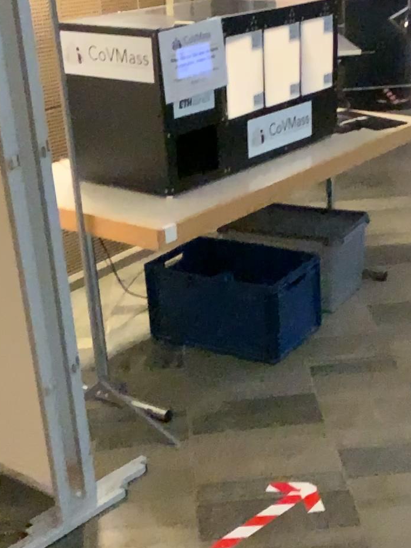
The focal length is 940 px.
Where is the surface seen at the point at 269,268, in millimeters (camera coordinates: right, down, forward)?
(251, -23, 3666)

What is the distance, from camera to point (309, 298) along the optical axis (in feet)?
11.8

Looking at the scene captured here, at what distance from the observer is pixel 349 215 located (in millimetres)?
3989

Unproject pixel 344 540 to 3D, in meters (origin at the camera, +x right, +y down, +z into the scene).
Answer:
(0.37, 0.72, 2.47)

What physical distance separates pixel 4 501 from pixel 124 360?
0.90 m

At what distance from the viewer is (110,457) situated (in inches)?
116

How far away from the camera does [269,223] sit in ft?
13.1

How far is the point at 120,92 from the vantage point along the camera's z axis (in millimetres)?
2972

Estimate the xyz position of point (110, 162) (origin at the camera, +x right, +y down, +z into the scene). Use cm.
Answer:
(-31, -37, 312)

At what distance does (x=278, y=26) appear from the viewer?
11.0ft

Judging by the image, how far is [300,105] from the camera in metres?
3.54

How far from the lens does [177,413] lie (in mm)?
3185

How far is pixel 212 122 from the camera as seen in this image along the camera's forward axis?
314cm
